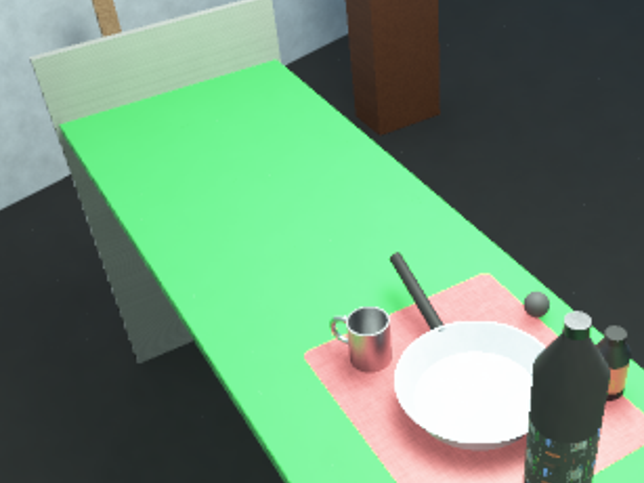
* **estimated depth of the pan at (466,376):** 1.3 metres
* **further back: pixel (1,465) or pixel (508,341):** Pixel (1,465)
* **relative depth the bottle at (617,360) wrt pixel (571,431):** 0.2 metres
* **the mug at (366,347) distance from lens:** 1.3 metres
* **pixel (527,240) rearward offset from pixel (533,435):** 1.7 metres
* **d(the pan at (466,376), pixel (439,431)):** 0.1 metres
* **pixel (456,332) distance to camera:** 1.3 metres
* **pixel (439,431) depth value:** 1.2 metres
